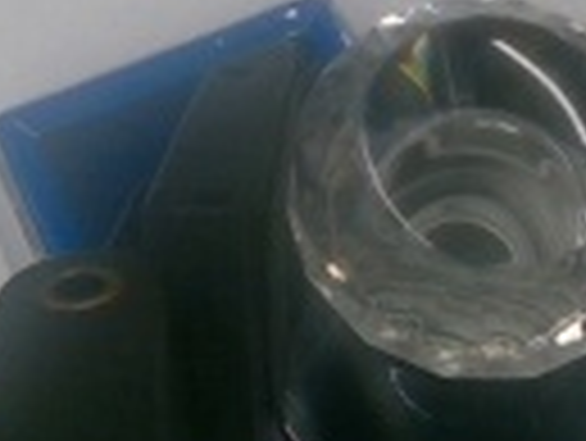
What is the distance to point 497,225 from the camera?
9.4 centimetres

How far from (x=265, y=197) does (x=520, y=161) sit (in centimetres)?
2.8

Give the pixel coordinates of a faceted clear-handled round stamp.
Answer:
(474, 179)

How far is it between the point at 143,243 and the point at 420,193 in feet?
0.096

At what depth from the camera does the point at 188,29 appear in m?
0.255

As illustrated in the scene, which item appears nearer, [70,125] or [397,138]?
[397,138]

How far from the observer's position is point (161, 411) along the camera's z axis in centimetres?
6.4

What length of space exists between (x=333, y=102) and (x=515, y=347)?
0.094ft

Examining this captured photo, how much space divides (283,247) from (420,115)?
0.070 feet

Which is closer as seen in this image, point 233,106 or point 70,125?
point 233,106

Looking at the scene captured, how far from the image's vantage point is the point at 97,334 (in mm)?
70

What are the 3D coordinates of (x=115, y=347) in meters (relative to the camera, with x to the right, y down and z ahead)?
(-0.012, 0.008, 0.069)

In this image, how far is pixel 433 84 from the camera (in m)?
0.098

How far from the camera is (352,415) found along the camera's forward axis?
0.097m

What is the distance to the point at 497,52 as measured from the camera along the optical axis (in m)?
0.096

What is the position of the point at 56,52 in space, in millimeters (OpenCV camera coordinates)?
(-58, -43, 251)

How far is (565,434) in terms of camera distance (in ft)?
0.319
